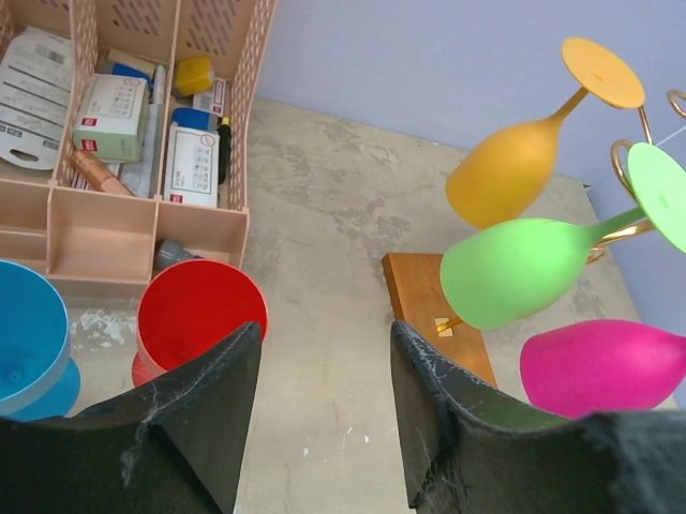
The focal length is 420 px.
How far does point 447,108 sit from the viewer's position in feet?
2.227

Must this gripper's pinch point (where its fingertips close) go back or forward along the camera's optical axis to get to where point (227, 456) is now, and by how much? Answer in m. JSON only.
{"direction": "back", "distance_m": 0.048}

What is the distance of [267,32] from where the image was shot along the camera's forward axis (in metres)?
0.396

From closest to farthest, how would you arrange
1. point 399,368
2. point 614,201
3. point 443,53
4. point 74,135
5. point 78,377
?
point 399,368, point 78,377, point 74,135, point 443,53, point 614,201

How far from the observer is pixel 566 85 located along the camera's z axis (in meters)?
0.659

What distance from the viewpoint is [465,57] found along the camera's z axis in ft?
1.937

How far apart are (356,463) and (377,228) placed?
0.305m

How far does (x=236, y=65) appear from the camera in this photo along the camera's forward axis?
21.33 inches

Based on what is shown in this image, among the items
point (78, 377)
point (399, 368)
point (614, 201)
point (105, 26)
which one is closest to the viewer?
point (399, 368)

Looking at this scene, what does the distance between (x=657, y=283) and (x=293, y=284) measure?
73.4 cm

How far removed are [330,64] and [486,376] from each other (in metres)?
0.469

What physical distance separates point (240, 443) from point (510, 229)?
25.9 cm

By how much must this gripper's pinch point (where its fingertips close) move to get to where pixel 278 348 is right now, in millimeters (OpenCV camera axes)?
(-69, 71, 307)

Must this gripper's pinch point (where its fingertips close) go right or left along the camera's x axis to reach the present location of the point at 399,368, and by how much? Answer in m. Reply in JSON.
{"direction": "right", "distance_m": 0.022}

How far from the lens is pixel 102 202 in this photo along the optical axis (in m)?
0.361

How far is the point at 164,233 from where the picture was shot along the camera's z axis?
41.5 centimetres

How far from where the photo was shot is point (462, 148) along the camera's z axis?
2.528 ft

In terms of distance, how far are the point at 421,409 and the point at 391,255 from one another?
475 millimetres

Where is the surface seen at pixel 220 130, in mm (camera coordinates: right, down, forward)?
(-157, -160, 509)

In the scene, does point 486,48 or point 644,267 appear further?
point 644,267

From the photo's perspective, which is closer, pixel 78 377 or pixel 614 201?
pixel 78 377

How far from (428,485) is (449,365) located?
28mm

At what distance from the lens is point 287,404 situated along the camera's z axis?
433 mm

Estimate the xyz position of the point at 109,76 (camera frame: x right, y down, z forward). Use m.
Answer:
(-0.264, -0.204, 0.456)

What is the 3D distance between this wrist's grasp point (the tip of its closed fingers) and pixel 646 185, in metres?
0.207

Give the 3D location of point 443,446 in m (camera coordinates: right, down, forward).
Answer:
(0.016, 0.031, 0.069)

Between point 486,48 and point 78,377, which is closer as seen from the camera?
point 78,377
